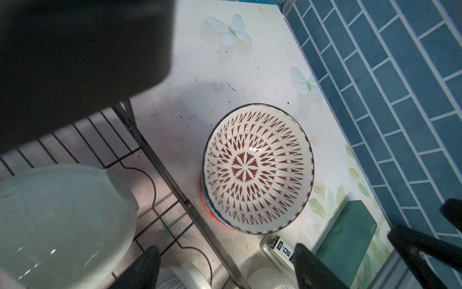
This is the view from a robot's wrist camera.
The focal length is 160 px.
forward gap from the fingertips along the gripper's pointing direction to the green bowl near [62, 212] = 1.1 in
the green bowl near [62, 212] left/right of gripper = left
